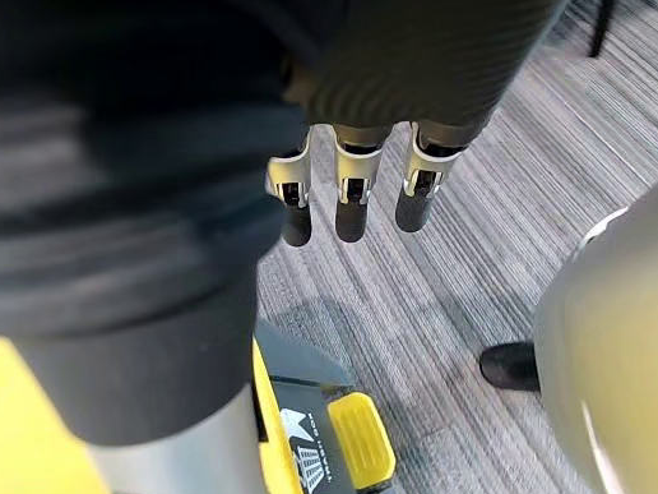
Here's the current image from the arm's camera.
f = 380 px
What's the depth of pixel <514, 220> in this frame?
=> 589 mm.
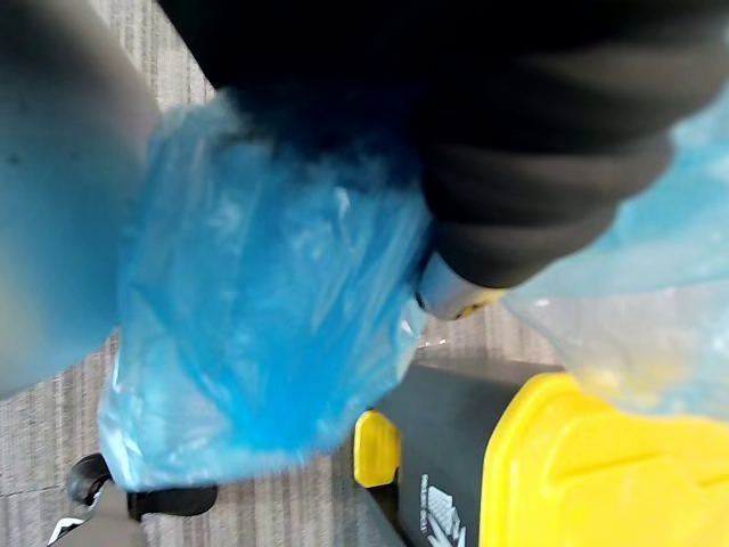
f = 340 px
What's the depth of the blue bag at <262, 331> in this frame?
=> 103 mm.
